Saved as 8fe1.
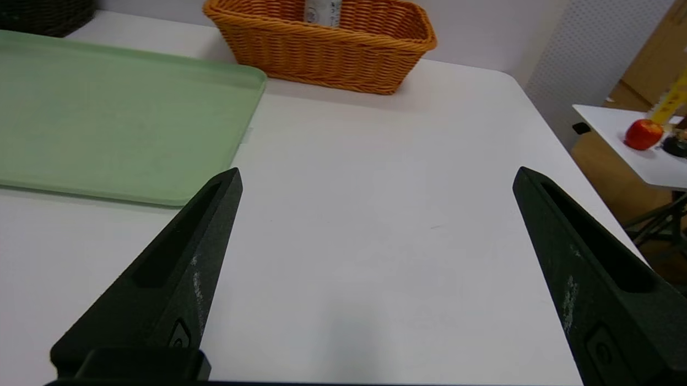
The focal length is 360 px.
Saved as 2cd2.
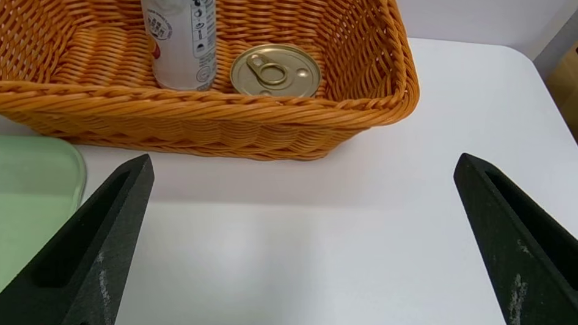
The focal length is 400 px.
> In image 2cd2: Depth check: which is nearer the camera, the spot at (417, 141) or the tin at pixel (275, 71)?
The closer one is the tin at pixel (275, 71).
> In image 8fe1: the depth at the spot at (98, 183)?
I'd say 11.8 in.
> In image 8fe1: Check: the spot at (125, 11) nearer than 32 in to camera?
yep
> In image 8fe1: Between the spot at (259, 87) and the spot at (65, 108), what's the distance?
Best guess: 8.3 in.
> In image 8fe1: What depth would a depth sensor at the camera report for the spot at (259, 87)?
Roughly 18.5 in from the viewpoint.
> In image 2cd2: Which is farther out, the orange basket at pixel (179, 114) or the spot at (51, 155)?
The spot at (51, 155).
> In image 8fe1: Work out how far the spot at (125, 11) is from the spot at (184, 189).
approx 19.2 in
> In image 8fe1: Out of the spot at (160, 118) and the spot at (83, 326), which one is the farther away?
That's the spot at (160, 118).
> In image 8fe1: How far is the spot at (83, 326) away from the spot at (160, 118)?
Straight line: 14.5 in.
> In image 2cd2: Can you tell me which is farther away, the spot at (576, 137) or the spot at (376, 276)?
The farther one is the spot at (576, 137).
